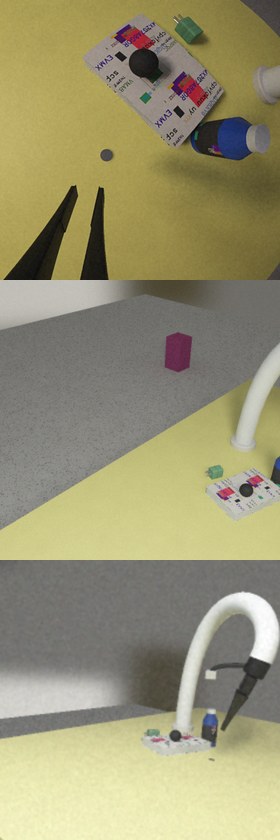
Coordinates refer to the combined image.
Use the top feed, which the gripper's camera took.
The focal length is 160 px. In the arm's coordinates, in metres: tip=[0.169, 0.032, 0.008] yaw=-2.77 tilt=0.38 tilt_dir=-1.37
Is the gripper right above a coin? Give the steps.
Coin: pixel (106, 155)
Where the gripper would land: (98, 169)
Error right in the picture ≈ 0.012 m
Error up in the picture ≈ 0.022 m
Picture right, in the arm's axes = (cos(yaw), sin(yaw)) = (cos(-2.77), sin(-2.77)) = (-0.932, -0.363)
Picture up, in the arm's axes = (-sin(yaw), cos(yaw)) = (0.363, -0.932)
Move = error right * picture right + error up * picture up = 0.012 * (-0.932, -0.363) + 0.022 * (0.363, -0.932) = (-0.003, -0.025) m
Goal = tip + move = (0.169, 0.032) + (-0.003, -0.025) = (0.166, 0.007) m
Length of the move = sqrt((-0.003)^2 + (-0.025)^2) = 0.025 m
Lined up (within 0.02 m)? 0.025 >= 0.02, so no
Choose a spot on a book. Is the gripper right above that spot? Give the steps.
Book: pixel (162, 91)
Where the gripper would land: (98, 169)
Error right in the picture ≈ 0.090 m
Error up in the picture ≈ 0.115 m
Picture right, in the arm's axes = (cos(yaw), sin(yaw)) = (cos(-2.77), sin(-2.77)) = (-0.932, -0.363)
Picture up, in the arm's axes = (-sin(yaw), cos(yaw)) = (0.363, -0.932)
Move = error right * picture right + error up * picture up = 0.090 * (-0.932, -0.363) + 0.115 * (0.363, -0.932) = (-0.042, -0.140) m
Goal = tip + move = (0.169, 0.032) + (-0.042, -0.140) = (0.127, -0.108) m
Length of the move = sqrt((-0.042)^2 + (-0.140)^2) = 0.146 m
Lined up (within 0.02 m)? 0.146 >= 0.02, so no
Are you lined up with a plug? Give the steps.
Plug: pixel (187, 29)
Where the gripper would land: (98, 169)
Error right in the picture ≈ 0.141 m
Error up in the picture ≈ 0.236 m
Picture right, in the arm's axes = (cos(yaw), sin(yaw)) = (cos(-2.77), sin(-2.77)) = (-0.932, -0.363)
Picture up, in the arm's axes = (-sin(yaw), cos(yaw)) = (0.363, -0.932)
Move = error right * picture right + error up * picture up = 0.141 * (-0.932, -0.363) + 0.236 * (0.363, -0.932) = (-0.046, -0.271) m
Goal = tip + move = (0.169, 0.032) + (-0.046, -0.271) = (0.123, -0.239) m
Length of the move = sqrt((-0.046)^2 + (-0.271)^2) = 0.275 m
Lined up (within 0.02 m)? 0.275 >= 0.02, so no
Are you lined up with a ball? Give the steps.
Ball: pixel (143, 63)
Where the gripper would land: (98, 169)
Error right in the picture ≈ 0.056 m
Error up in the picture ≈ 0.139 m
Picture right, in the arm's axes = (cos(yaw), sin(yaw)) = (cos(-2.77), sin(-2.77)) = (-0.932, -0.363)
Picture up, in the arm's axes = (-sin(yaw), cos(yaw)) = (0.363, -0.932)
Move = error right * picture right + error up * picture up = 0.056 * (-0.932, -0.363) + 0.139 * (0.363, -0.932) = (-0.002, -0.150) m
Goal = tip + move = (0.169, 0.032) + (-0.002, -0.150) = (0.167, -0.118) m
Length of the move = sqrt((-0.002)^2 + (-0.150)^2) = 0.150 m
Lined up (within 0.02 m)? 0.150 >= 0.02, so no
